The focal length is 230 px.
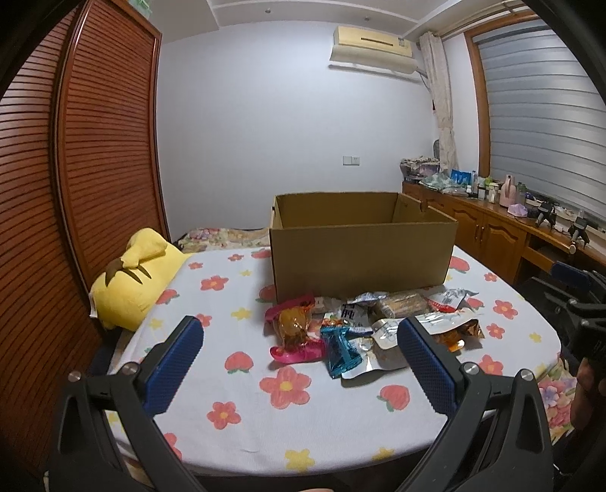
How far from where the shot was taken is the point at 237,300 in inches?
14.38

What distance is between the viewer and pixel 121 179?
0.75m

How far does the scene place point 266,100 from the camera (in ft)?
5.86

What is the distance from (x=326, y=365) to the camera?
244mm

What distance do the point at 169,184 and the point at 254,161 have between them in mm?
887

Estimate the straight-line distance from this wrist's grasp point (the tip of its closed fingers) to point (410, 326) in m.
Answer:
0.06

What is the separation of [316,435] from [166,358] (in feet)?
0.57

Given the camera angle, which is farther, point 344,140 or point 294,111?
point 344,140

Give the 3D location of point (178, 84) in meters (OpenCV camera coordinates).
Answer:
(-1.183, -1.607, 1.572)

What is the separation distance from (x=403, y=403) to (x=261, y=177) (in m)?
2.13

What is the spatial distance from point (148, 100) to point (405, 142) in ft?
7.51

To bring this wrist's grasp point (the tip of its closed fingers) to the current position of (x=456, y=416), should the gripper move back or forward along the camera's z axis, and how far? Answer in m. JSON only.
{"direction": "back", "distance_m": 0.089}

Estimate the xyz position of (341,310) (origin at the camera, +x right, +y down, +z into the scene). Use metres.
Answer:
(0.055, 0.082, 0.312)

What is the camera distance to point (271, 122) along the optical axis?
1884 mm

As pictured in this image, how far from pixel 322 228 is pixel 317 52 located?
2290 millimetres

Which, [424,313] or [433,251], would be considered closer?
[424,313]

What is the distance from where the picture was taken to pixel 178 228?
7.119 feet

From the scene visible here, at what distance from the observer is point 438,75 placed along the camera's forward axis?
56.43 inches

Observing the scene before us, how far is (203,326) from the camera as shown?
0.30 m

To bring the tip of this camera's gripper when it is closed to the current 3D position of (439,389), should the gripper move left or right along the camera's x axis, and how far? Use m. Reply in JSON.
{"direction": "right", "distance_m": 0.050}

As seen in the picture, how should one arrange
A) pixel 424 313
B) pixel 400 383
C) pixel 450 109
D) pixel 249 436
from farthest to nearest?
pixel 450 109 > pixel 424 313 > pixel 400 383 > pixel 249 436

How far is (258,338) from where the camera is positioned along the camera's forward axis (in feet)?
0.94

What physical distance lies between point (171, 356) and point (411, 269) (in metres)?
0.35

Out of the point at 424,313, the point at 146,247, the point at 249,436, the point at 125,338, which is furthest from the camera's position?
the point at 146,247

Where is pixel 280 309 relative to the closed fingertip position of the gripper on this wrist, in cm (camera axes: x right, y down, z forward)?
(-3.0, 5.1, 20.3)

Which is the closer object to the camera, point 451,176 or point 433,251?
point 433,251

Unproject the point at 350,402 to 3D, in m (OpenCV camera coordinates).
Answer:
(0.050, 0.153, 0.196)
